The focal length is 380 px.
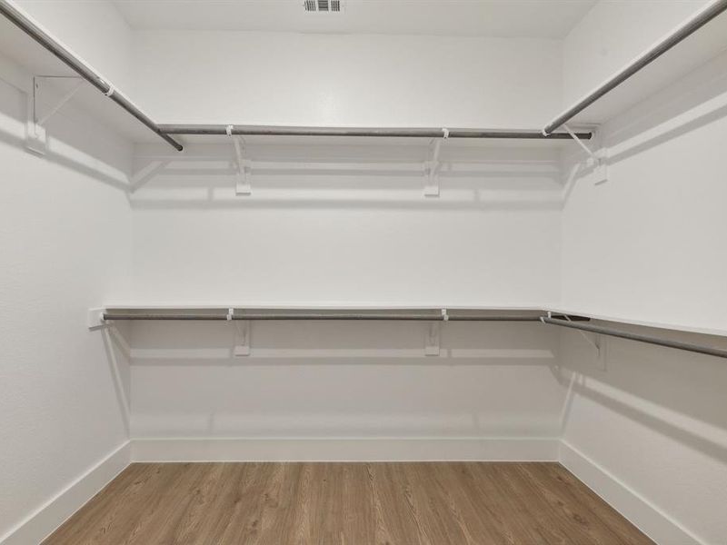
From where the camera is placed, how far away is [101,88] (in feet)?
5.38

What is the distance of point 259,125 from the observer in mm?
2170

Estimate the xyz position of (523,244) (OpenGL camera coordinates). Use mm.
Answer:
(1070, 185, -2597)

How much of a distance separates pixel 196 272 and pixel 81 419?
39.2 inches

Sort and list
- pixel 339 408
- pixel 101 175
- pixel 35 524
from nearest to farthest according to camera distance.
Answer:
pixel 35 524 → pixel 101 175 → pixel 339 408

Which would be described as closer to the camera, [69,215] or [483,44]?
[69,215]

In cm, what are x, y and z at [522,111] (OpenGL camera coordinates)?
(106, 108, -259)

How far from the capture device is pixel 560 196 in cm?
261

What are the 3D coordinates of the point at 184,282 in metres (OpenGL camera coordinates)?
(-1.17, -0.06, -2.45)

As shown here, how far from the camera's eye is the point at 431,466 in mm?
2431

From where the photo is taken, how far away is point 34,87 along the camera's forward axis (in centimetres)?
163

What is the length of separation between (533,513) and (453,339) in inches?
39.9

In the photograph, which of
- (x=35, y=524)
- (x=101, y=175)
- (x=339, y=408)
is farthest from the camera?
(x=339, y=408)

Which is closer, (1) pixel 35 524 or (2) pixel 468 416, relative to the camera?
(1) pixel 35 524

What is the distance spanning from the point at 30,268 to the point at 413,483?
7.26 feet

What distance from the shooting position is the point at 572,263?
8.18 ft

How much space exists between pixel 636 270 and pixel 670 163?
51 cm

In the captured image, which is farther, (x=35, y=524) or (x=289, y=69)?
(x=289, y=69)

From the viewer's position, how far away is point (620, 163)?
2067mm

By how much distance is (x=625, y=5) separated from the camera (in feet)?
6.64

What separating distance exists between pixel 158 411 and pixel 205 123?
189 centimetres

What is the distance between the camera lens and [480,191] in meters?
2.59

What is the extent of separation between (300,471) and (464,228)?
186 cm
